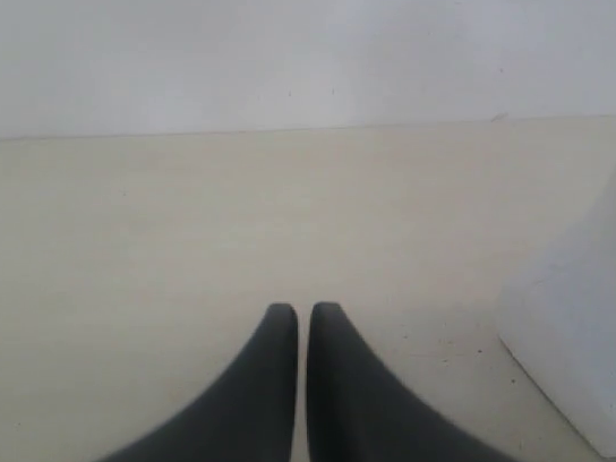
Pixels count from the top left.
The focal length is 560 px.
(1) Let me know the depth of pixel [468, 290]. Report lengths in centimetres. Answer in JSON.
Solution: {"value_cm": 44.0}
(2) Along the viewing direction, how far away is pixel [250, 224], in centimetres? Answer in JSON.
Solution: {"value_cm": 50.8}
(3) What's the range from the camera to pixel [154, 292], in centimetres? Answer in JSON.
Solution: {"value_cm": 43.0}
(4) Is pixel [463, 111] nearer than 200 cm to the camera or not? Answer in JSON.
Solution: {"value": true}
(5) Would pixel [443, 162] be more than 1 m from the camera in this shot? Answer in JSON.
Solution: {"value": false}
